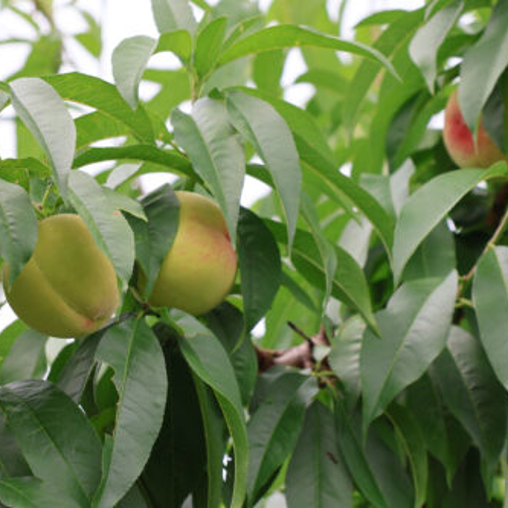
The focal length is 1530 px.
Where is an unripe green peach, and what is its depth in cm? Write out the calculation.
Location: (64, 281)
Endpoints: (63, 336), (66, 214)
Apparent span = sqrt((66 - 63)^2 + (336 - 214)^2) = 122 px
True span: about 6.3 cm
Depth = focal length * true span / apparent span = 1530 * 6.3 / 122 = 79.0 cm
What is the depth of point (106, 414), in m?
0.835
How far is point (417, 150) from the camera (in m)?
1.115
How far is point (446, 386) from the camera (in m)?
0.915
